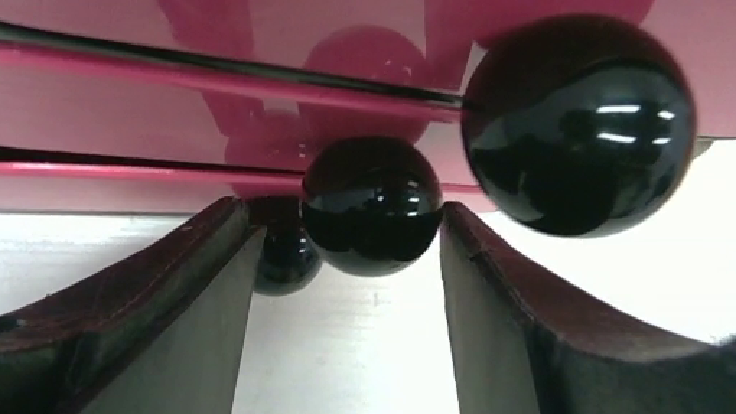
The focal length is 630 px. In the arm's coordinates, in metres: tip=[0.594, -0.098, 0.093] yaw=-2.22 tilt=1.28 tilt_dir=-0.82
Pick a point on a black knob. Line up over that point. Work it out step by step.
Black knob: pixel (577, 121)
Going straight down, the gripper lands at: (343, 211)
Offset right in the image ≈ -0.008 m, ignoring height (the point only appears right of the landing spot because of the viewpoint)
Offset up in the image ≈ -0.006 m, ignoring height (the point only appears above the landing spot because of the viewpoint)
Image right, in the arm's axes = (cos(yaw), sin(yaw)) = (cos(-2.22), sin(-2.22)) = (-0.605, -0.797)
Image up, in the arm's axes = (-sin(yaw), cos(yaw)) = (0.797, -0.605)
Move = offset right × image right + offset up × image up = -0.008 × (-0.605, -0.797) + (-0.006) × (0.797, -0.605) = (0.000, 0.010) m
Target = tip + move = (0.594, -0.098) + (0.000, 0.010) = (0.594, -0.088) m
Distance to move = √(0.000² + 0.010²) = 0.010 m
Lined up before moving (within 0.02 m)? 0.010 < 0.02, so yes
